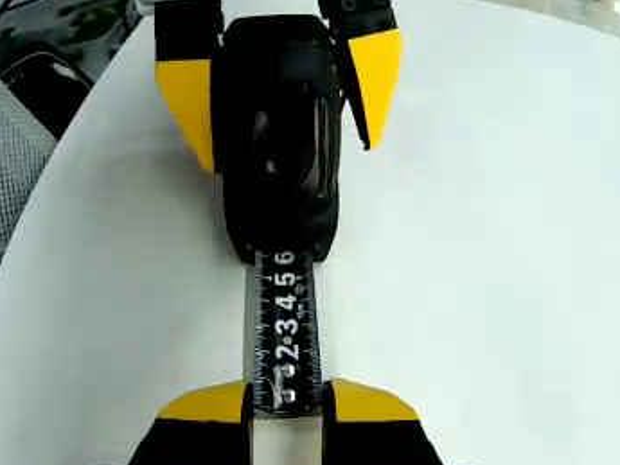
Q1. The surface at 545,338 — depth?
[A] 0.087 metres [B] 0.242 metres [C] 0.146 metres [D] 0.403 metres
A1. C

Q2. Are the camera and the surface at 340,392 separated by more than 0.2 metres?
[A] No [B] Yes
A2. A

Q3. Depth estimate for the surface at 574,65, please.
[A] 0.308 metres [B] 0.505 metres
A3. A

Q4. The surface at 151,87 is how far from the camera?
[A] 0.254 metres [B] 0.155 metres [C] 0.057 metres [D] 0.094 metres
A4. A

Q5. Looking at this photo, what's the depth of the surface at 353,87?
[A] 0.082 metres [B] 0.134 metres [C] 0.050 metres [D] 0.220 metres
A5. B

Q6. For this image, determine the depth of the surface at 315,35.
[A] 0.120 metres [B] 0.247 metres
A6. A

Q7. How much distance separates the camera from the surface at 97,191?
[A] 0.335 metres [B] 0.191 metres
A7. B

